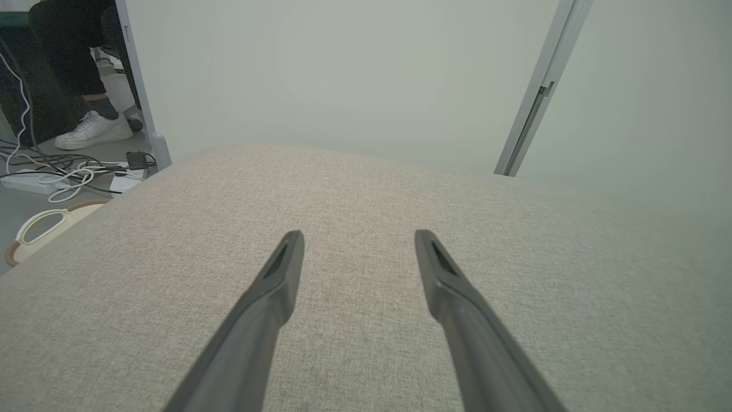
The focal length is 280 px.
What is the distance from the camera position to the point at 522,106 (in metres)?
0.661

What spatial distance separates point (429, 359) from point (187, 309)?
171 mm

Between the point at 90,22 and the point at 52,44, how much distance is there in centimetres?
14.6

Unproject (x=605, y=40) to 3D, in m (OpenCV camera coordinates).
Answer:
(0.518, -0.332, 0.577)

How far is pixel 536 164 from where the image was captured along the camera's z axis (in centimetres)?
73.8

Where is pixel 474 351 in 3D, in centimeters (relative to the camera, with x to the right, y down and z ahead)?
(2.5, 3.5, 6.3)

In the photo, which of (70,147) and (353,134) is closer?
(353,134)

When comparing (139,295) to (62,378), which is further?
(139,295)

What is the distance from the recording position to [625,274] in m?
0.264

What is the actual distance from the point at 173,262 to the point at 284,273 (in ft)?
0.677

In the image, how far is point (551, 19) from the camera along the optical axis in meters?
0.564

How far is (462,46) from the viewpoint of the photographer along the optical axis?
60.5cm

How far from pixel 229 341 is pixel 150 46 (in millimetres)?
845

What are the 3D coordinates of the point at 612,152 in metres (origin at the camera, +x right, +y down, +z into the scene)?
(0.632, -0.112, 0.696)

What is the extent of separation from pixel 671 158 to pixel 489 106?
0.503m

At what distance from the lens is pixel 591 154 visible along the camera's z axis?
27.79 inches

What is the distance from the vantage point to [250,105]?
712mm

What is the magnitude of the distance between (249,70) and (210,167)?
0.378m

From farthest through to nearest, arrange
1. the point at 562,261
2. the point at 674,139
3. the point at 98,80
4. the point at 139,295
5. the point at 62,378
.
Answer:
the point at 98,80 → the point at 674,139 → the point at 562,261 → the point at 139,295 → the point at 62,378

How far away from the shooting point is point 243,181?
36.2 centimetres

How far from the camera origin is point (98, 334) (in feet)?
0.590

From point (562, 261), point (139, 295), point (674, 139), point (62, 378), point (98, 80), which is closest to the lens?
point (62, 378)
